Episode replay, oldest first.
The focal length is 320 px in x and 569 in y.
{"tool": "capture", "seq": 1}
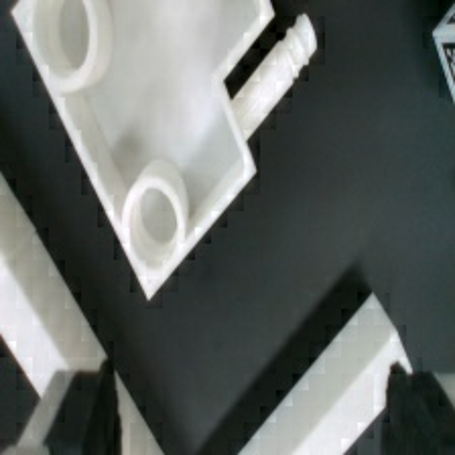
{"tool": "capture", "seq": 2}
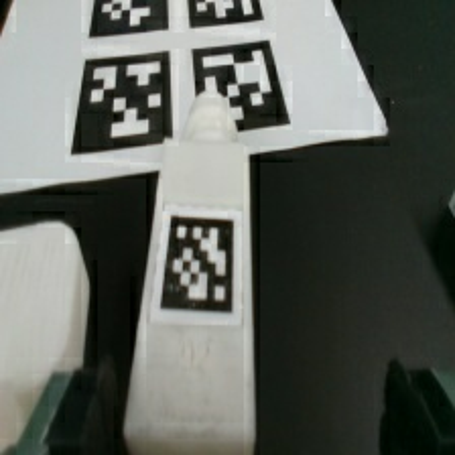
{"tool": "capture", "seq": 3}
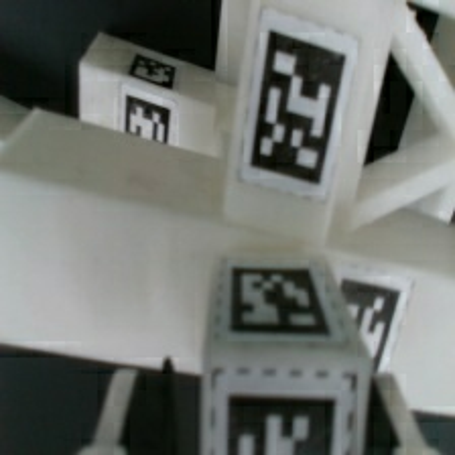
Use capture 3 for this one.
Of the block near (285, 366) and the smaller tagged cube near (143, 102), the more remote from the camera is the smaller tagged cube.
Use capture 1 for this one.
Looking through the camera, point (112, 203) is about 16.8 cm away.
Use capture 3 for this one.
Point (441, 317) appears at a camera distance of 10.6 cm.
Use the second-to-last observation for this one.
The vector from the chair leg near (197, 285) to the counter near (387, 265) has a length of 8.5 cm.
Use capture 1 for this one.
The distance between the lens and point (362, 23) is 18.4 cm.
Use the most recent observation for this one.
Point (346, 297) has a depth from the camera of 10.1 cm.
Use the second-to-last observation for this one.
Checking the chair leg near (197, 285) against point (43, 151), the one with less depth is the chair leg near (197, 285).
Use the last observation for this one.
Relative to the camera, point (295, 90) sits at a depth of 8.4 cm.
